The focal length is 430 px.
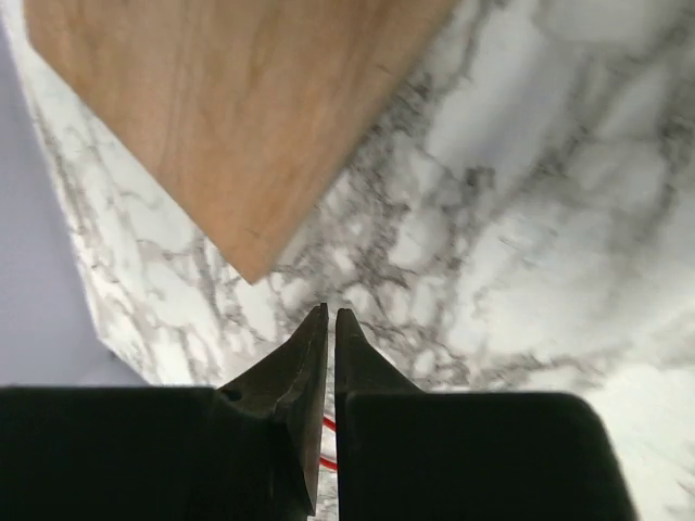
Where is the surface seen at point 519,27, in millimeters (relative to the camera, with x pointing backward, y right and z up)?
(-136, 55, 77)

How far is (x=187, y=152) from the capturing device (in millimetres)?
242

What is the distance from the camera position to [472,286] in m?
0.193

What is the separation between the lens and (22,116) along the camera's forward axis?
354 mm

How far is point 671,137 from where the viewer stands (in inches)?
5.04

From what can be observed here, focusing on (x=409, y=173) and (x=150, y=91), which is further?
(x=150, y=91)

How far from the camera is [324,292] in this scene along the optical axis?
0.828 feet

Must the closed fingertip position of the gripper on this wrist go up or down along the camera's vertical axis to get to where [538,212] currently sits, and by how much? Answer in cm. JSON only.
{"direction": "up", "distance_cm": 3.9}

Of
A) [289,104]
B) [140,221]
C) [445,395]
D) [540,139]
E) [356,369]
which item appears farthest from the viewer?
[140,221]

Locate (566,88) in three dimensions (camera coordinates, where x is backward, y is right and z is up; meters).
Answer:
(-0.137, 0.070, 0.058)

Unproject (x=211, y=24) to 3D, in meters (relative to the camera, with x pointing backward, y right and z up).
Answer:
(-0.190, -0.063, 0.109)

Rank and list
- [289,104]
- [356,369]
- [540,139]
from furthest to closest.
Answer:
[289,104] → [540,139] → [356,369]

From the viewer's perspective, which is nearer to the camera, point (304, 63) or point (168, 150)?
point (304, 63)

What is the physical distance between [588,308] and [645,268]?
27 millimetres

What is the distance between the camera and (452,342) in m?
0.216

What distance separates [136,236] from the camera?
35.0 centimetres

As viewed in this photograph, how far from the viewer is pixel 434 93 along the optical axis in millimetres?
161

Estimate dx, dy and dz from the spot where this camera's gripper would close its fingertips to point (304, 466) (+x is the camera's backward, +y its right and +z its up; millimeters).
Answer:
(71, -2, -19)

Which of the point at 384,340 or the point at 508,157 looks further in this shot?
the point at 384,340

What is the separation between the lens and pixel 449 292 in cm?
20.2

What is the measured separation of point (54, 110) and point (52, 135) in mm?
31

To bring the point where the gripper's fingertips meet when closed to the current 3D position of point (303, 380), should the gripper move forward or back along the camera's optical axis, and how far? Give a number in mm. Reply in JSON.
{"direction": "back", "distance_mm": 65}

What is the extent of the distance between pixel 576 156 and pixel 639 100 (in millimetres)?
24

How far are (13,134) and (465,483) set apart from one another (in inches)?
17.97

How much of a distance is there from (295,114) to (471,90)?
0.078m

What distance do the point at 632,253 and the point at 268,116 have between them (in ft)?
0.529

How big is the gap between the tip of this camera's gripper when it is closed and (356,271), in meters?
0.082
